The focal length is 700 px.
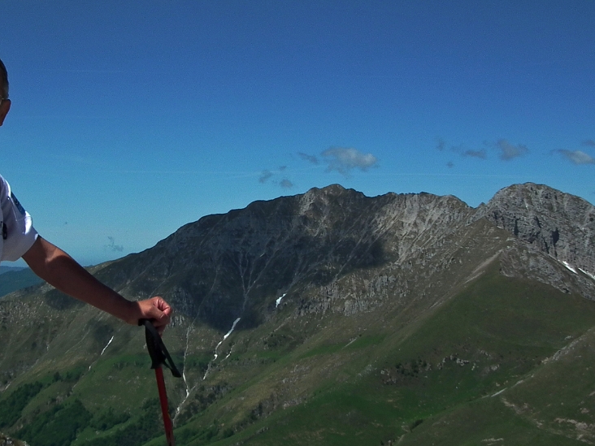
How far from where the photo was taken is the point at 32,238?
264 inches

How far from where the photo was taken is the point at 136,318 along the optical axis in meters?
7.26

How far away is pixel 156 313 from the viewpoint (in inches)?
294

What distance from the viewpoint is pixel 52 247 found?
23.4 ft

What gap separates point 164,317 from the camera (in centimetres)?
752

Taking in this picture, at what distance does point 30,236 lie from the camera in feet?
21.8

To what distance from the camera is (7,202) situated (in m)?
6.42

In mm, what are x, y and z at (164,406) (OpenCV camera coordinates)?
(-1378, 1868, 7244)

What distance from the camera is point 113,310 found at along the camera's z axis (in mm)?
7171

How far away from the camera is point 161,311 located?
24.6ft
